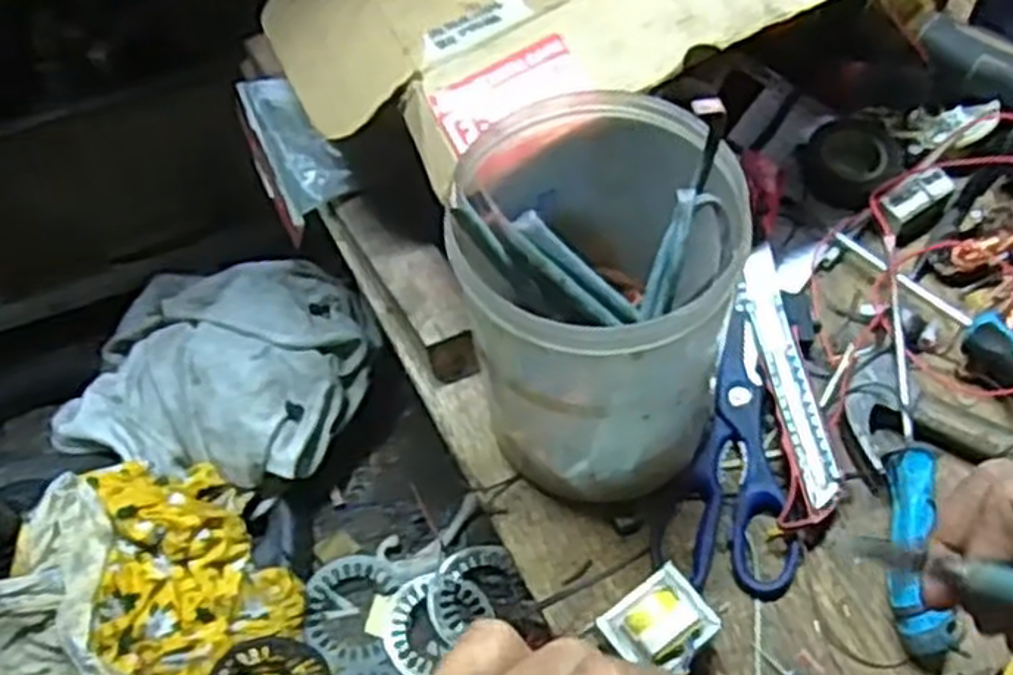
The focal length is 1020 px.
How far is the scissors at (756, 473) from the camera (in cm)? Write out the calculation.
Edges: (734, 308), (753, 599)
Physical size parallel to the image plane ≈ 16.8 cm
Size in the image = √((753 − 734)² + (599 − 308)²) = 292 px
Distance = focal length × physical size / size in the image = 1020 × 16.8 / 292 = 58.7 cm
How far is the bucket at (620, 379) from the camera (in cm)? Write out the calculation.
Edges: (596, 90), (596, 504)
Physical size parallel to the image plane ≈ 21.0 cm
Size in the image = 504 − 90 = 414 px
Distance = focal length × physical size / size in the image = 1020 × 21.0 / 414 = 51.7 cm
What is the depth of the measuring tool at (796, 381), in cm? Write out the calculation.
Edges: (751, 253), (830, 509)
Physical size parallel to the image plane ≈ 15.4 cm
Size in the image = √((830 − 751)² + (509 − 253)²) = 268 px
Distance = focal length × physical size / size in the image = 1020 × 15.4 / 268 = 58.6 cm
